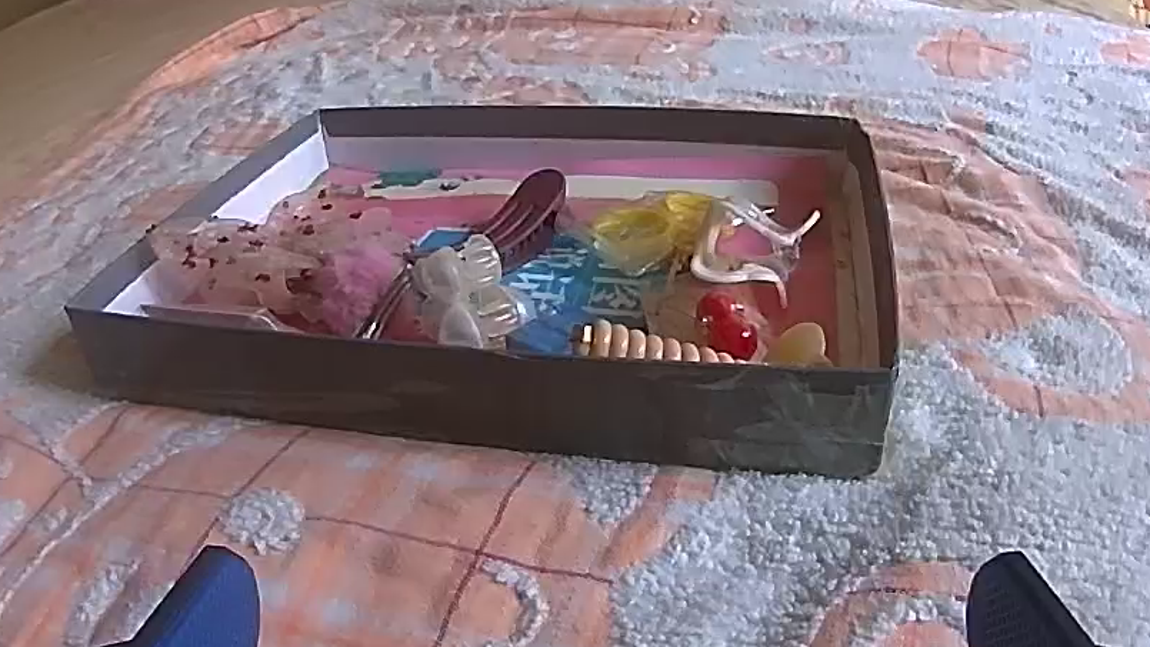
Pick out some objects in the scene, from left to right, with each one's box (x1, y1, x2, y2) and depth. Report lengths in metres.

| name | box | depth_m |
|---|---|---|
| gray shallow box | [67, 107, 897, 477] | 0.248 |
| white hair claw clip | [410, 234, 527, 348] | 0.306 |
| white hair claw clip | [691, 199, 821, 307] | 0.312 |

